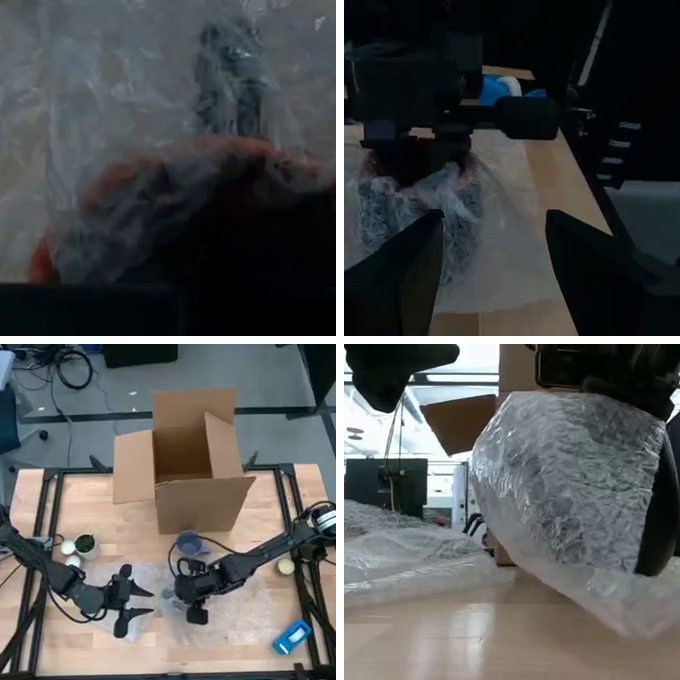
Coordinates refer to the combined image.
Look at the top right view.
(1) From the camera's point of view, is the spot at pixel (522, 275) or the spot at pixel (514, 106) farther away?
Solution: spot at pixel (522, 275)
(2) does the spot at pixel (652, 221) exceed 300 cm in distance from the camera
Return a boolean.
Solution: False
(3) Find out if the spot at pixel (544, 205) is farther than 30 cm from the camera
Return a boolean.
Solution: True
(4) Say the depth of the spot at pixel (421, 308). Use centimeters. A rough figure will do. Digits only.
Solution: 7
